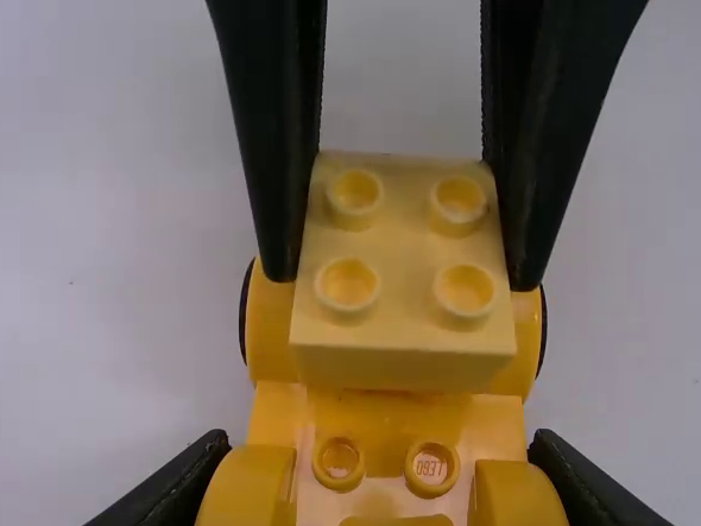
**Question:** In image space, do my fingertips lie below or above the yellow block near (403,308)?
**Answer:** below

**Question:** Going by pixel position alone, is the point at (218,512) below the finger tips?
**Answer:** yes

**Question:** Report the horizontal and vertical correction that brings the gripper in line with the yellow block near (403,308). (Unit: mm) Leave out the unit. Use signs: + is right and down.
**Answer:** (4, -40)

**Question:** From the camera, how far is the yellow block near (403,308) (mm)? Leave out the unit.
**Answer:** 69

